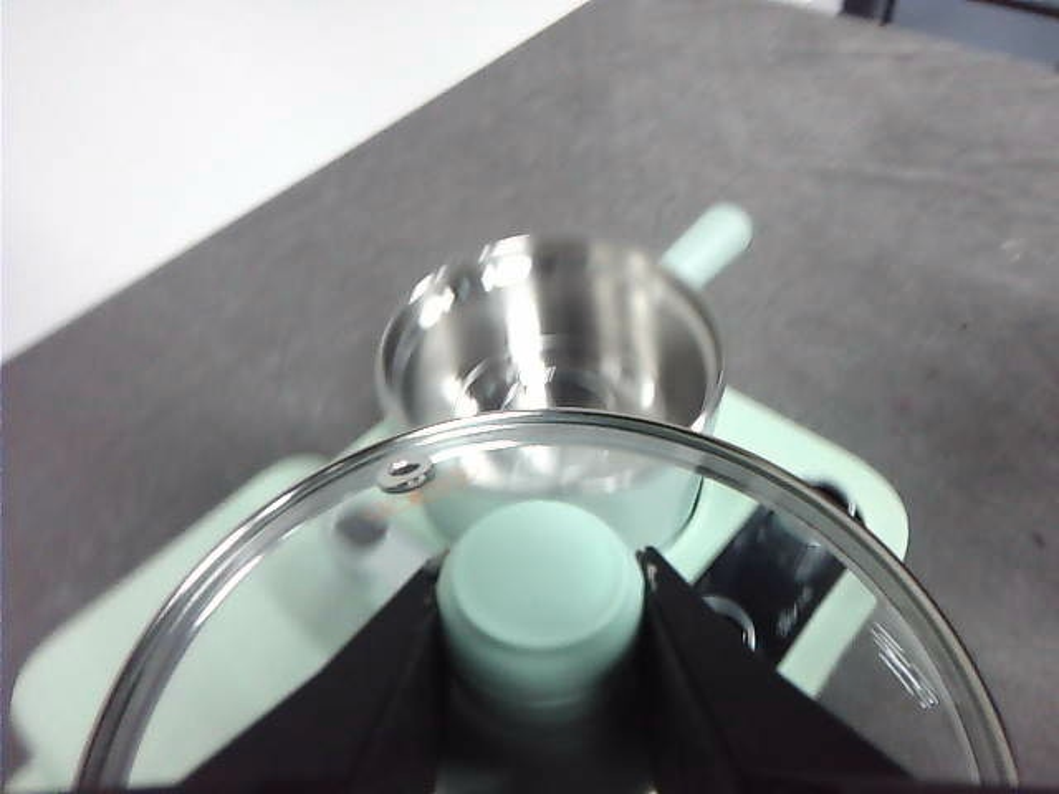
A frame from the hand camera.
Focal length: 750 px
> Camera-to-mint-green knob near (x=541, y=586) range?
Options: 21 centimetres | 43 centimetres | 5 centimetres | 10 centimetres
10 centimetres
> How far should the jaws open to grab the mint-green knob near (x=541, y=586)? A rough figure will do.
3 centimetres
